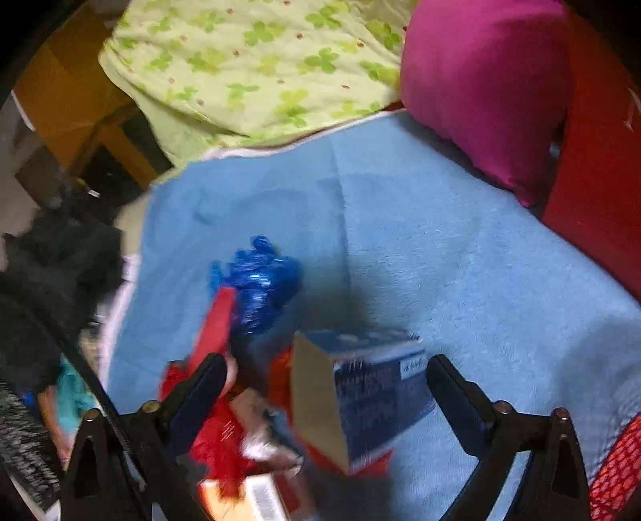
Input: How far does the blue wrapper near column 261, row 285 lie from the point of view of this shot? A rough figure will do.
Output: 22 centimetres from the camera.
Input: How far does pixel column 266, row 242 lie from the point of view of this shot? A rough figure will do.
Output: 24 centimetres from the camera.
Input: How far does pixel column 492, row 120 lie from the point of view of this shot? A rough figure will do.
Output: 17 centimetres from the camera.
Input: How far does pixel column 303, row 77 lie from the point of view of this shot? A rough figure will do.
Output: 51 centimetres from the camera.
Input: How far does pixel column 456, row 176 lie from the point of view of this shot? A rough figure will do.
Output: 26 centimetres from the camera.
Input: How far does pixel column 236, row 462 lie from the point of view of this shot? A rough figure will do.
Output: 14 centimetres from the camera.
